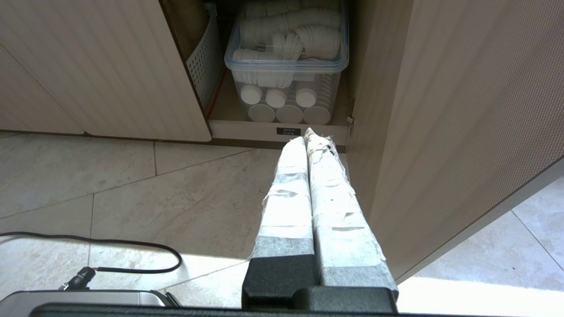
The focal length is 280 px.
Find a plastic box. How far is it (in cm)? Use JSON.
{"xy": [287, 53], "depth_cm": 73.9}
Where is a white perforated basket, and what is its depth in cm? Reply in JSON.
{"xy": [204, 63], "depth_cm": 83.8}
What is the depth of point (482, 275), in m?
0.68
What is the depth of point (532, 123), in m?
0.18
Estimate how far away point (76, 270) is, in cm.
72.0
